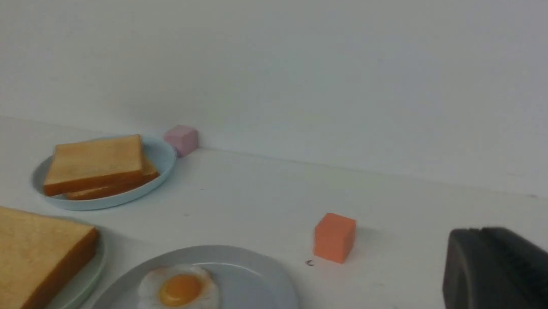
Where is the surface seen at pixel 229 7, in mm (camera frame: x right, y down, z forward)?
(-59, -195, 615)

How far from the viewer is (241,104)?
680 millimetres

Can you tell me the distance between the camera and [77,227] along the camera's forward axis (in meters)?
0.49

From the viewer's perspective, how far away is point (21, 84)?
82.6 centimetres

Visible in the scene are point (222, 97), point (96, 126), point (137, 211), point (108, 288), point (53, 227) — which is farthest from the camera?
point (96, 126)

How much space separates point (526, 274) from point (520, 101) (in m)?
0.52

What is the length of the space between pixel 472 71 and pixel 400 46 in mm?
90

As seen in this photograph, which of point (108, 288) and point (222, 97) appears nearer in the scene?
point (108, 288)

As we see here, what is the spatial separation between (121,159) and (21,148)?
0.24m

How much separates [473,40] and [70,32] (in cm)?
58.9

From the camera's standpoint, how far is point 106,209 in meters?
0.60

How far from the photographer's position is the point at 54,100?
81.5 cm

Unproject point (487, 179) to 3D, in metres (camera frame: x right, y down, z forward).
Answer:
(0.283, 0.033, 0.595)

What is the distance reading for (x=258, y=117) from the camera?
26.76 inches

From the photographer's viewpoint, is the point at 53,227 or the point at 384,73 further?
the point at 384,73

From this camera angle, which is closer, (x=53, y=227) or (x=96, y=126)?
(x=53, y=227)

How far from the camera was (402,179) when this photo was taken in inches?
24.88

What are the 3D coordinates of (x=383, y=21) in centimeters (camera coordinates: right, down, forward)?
(13.3, -16.0, 54.9)

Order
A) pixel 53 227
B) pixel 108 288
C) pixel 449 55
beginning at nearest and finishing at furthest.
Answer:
pixel 108 288, pixel 53 227, pixel 449 55

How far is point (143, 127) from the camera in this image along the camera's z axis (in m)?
0.77

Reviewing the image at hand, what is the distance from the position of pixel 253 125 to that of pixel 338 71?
0.16 metres

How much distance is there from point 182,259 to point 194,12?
34.1 cm

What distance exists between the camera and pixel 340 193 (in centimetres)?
60.7
